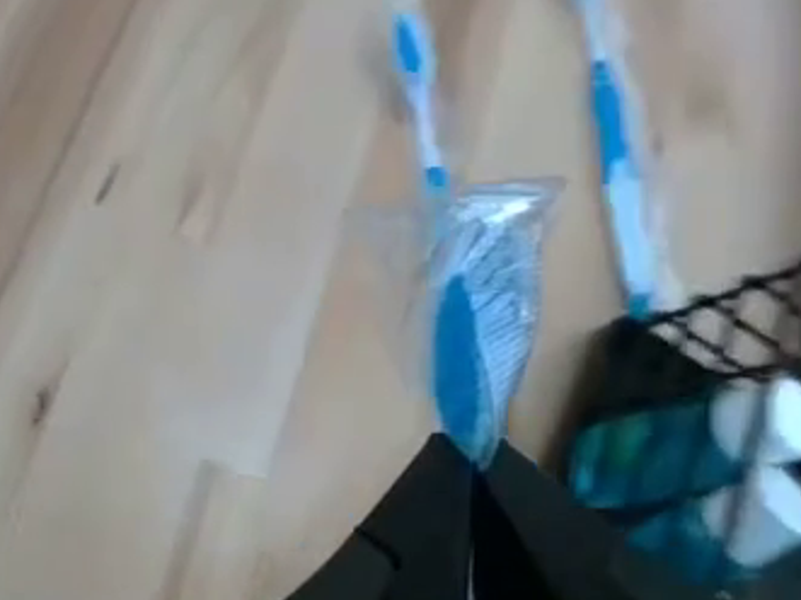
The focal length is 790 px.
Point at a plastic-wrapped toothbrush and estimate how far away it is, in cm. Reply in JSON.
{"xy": [647, 279], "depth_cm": 33.5}
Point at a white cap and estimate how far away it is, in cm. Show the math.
Pixel: (797, 424)
Endpoints: (763, 384), (778, 463)
Apparent size = sqrt((778 - 763)^2 + (463 - 384)^2) = 80 px
Physical size: about 2.2 cm
Distance = focal length * physical size / apparent size = 790 * 2.2 / 80 = 21.7 cm
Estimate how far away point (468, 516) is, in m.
0.08
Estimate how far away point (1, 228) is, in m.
0.25
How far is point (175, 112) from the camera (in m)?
0.28
